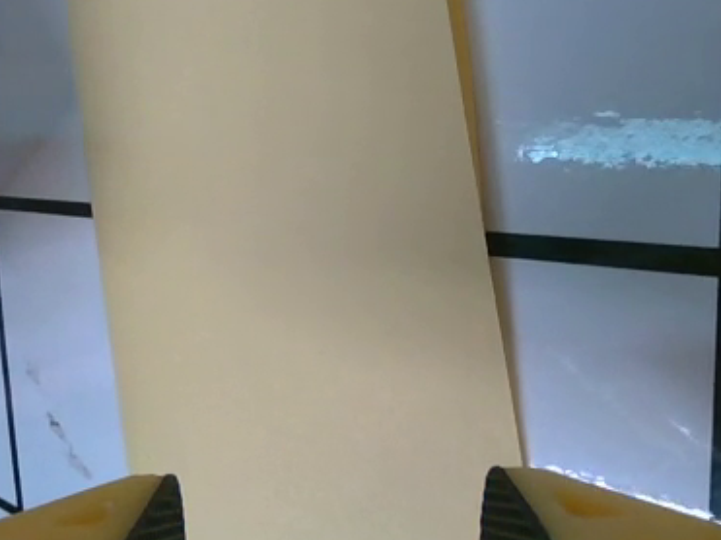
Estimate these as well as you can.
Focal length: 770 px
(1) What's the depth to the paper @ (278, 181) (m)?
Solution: 0.149 m
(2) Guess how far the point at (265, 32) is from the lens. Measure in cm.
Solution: 14.4 cm
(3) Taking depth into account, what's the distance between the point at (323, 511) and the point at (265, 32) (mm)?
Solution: 96 mm
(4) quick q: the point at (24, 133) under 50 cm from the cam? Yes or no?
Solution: Yes
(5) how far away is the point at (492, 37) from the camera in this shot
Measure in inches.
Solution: 4.6 in
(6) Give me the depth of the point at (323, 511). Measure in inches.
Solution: 6.2 in
